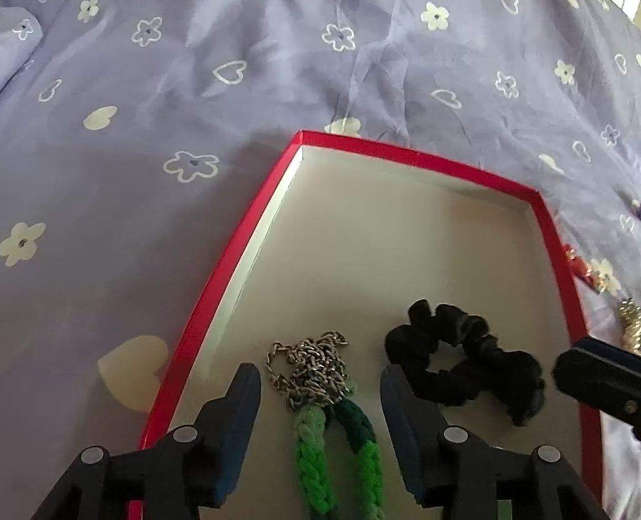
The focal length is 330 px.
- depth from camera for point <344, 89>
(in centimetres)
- 31.4 centimetres
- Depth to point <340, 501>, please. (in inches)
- 4.2 inches
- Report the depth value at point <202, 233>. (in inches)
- 7.5 inches
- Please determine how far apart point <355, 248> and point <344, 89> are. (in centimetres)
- 20.4 centimetres
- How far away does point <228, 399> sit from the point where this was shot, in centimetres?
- 8.9 centimetres
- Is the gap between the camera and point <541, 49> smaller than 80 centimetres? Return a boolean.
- true
